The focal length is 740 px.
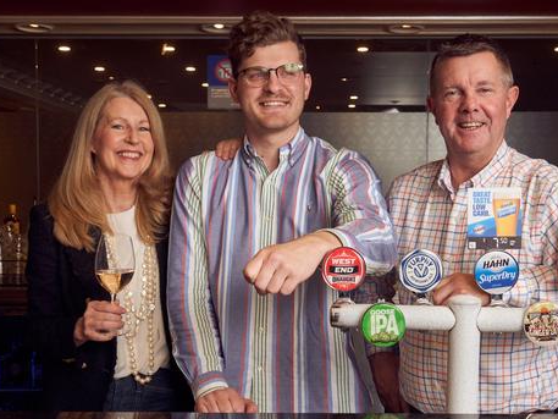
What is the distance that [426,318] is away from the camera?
1020 mm

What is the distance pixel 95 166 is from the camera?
2.00 m

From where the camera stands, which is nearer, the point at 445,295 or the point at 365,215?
the point at 445,295

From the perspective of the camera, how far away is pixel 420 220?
1776 millimetres

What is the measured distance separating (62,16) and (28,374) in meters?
1.76

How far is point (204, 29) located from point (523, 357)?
2623 millimetres

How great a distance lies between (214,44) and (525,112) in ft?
5.79

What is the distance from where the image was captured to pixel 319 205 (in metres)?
1.68

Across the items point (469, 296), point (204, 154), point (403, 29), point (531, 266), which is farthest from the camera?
point (403, 29)

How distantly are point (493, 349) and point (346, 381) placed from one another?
1.12 feet

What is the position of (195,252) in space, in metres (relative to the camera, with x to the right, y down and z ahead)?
(-0.19, 0.10, 1.70)

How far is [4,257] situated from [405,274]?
10.3 feet

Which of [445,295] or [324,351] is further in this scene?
[324,351]

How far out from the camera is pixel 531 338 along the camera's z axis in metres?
1.00

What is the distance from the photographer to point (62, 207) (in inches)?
75.0

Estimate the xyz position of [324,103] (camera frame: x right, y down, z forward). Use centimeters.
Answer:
(25, -59, 411)

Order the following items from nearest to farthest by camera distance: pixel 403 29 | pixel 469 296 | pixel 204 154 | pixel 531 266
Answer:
1. pixel 469 296
2. pixel 531 266
3. pixel 204 154
4. pixel 403 29

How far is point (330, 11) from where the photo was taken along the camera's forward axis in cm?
347

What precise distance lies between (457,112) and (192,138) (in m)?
2.65

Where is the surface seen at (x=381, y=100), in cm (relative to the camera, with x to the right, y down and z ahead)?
(58, -61, 411)

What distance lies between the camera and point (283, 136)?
1691 millimetres

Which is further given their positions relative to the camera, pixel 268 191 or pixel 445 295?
pixel 268 191

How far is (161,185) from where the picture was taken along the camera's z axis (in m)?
1.96
